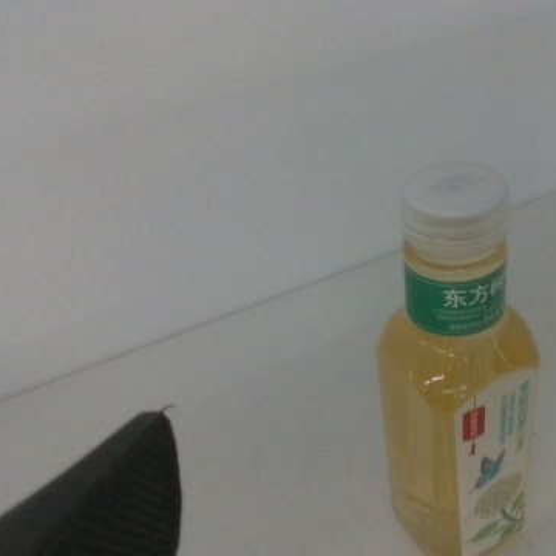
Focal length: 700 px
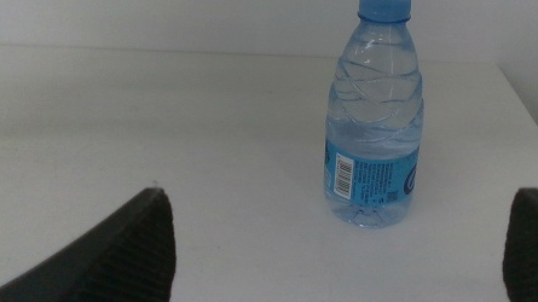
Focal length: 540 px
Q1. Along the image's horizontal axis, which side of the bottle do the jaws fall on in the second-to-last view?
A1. left

